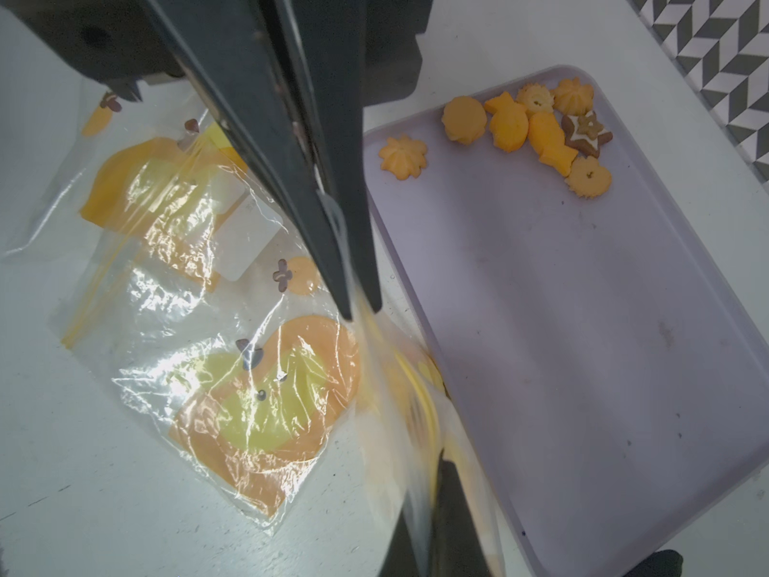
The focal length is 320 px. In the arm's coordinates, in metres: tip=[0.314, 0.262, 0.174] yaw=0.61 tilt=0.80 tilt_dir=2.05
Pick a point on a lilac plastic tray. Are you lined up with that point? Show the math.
Lilac plastic tray: pixel (602, 349)
Spot straight below the gripper: (400, 479)
Gap right in the image ≈ 0.200 m
Gap up in the image ≈ 0.069 m
Image right, in the arm's axes = (cos(yaw), sin(yaw)) = (cos(0.61), sin(0.61)) = (0.820, 0.573)
Image up, in the arm's axes = (-sin(yaw), cos(yaw)) = (-0.573, 0.820)
Move = gap right * image right + gap up * image up = 0.200 * (0.820, 0.573) + 0.069 * (-0.573, 0.820) = (0.124, 0.171) m
Target = tip + move = (0.314, 0.262) + (0.124, 0.171) = (0.438, 0.433) m
Length of the move = sqrt(0.124^2 + 0.171^2) = 0.211 m
Lined up (within 0.02 m)? 0.211 >= 0.02, so no
